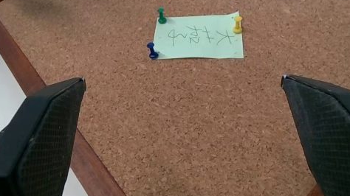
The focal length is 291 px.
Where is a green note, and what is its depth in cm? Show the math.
Location: (199, 37)
Edge pixels: (152, 41), (241, 35)
Span in pixels = √((241 − 152)² + (41 − 35)²) = 89 px
Physical span ≈ 7.5 cm
Distance = focal length × physical span / span in pixels = 291 × 7.5 / 89 = 24.5 cm
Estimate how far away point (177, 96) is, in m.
0.213
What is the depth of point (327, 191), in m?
0.077
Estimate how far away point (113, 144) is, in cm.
19.6
